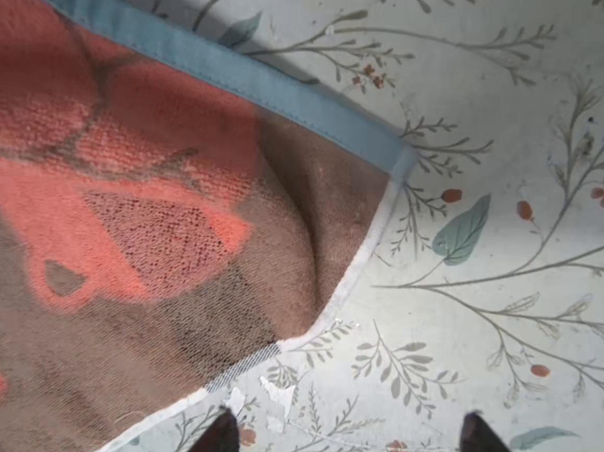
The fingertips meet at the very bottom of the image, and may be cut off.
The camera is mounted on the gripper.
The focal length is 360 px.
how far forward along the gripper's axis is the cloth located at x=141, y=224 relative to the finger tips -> 93 mm
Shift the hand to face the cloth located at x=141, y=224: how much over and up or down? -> left by 98 mm / up by 13 mm
